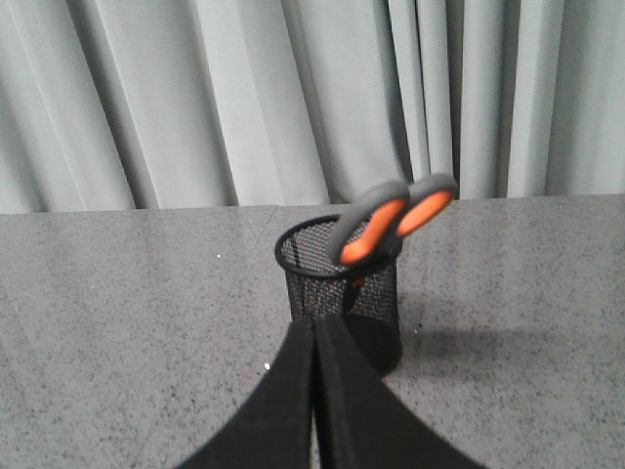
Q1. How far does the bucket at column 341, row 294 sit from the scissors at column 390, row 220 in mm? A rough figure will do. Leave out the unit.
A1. 70

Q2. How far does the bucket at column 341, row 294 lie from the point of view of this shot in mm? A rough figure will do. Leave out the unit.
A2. 300

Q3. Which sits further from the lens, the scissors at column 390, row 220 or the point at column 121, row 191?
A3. point at column 121, row 191

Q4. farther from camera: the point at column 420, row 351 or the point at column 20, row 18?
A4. point at column 20, row 18

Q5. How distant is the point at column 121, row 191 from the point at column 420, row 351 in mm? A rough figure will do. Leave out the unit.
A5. 514

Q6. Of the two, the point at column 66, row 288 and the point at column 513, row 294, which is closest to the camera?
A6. point at column 513, row 294

